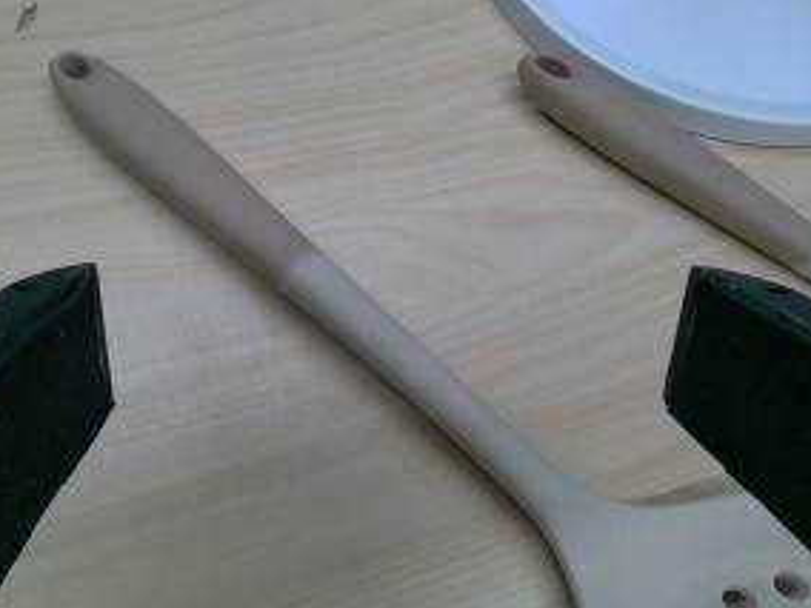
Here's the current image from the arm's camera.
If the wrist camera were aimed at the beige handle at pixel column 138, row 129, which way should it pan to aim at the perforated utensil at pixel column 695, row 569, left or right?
Right.
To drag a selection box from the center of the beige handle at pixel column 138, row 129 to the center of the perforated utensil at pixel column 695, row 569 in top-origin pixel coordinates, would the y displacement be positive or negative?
Positive.
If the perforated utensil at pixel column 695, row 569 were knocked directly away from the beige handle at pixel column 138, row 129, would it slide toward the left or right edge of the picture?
Right.
